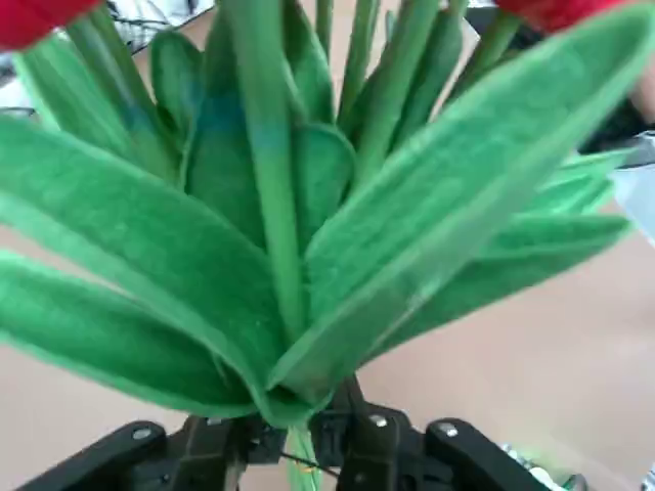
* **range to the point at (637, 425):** 78 centimetres.
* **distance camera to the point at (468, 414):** 69 centimetres.
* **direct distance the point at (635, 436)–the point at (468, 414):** 38 centimetres.
